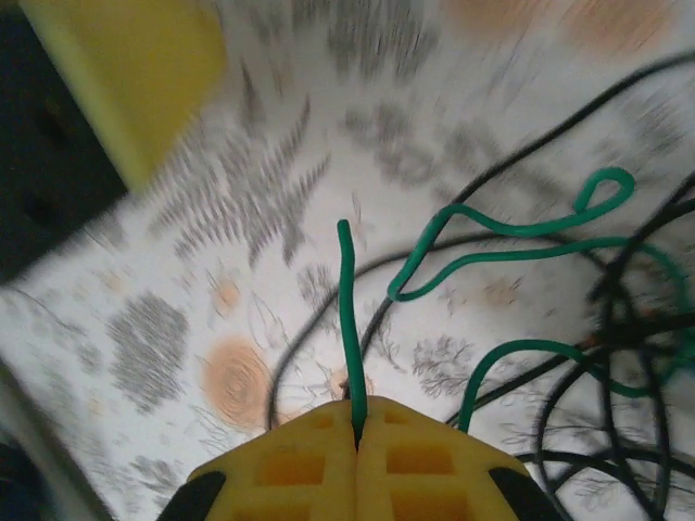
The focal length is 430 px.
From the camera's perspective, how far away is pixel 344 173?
17.5 cm

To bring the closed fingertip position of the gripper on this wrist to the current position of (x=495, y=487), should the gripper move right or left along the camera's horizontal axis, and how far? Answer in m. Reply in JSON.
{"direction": "right", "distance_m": 0.019}

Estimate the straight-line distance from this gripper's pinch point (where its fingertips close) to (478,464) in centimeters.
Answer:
3.5

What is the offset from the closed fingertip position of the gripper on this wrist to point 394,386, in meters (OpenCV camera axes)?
(0.016, 0.014, 0.071)

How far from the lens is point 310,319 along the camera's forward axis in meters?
0.180

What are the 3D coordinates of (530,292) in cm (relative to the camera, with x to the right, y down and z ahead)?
(6.2, 1.1, 14.5)

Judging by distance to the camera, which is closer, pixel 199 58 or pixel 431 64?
pixel 199 58

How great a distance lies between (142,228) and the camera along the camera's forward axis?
0.727 ft

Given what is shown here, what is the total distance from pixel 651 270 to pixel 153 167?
0.468 ft

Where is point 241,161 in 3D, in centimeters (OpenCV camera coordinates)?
(-5.1, -4.6, 19.6)

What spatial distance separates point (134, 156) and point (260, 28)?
145 mm

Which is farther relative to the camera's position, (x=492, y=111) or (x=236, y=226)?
(x=236, y=226)

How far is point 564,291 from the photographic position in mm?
141

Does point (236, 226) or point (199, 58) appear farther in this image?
point (236, 226)

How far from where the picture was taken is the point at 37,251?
81 millimetres

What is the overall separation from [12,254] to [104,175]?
0.077 ft

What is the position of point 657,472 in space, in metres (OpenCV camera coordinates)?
(0.094, 0.065, 0.129)

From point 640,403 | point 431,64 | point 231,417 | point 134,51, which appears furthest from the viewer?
point 231,417

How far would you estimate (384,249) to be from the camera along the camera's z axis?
167mm

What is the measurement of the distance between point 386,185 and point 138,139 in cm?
10.5

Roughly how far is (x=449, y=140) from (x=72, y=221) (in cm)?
12.4

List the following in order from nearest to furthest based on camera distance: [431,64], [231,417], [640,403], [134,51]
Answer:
[134,51], [640,403], [431,64], [231,417]

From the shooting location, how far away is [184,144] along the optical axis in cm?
21.1

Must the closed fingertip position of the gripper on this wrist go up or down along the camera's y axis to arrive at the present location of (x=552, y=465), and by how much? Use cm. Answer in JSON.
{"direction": "down", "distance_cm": 3.3}

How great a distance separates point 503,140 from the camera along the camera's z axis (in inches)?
5.89

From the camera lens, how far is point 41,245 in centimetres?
8.1

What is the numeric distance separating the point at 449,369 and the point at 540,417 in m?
0.034
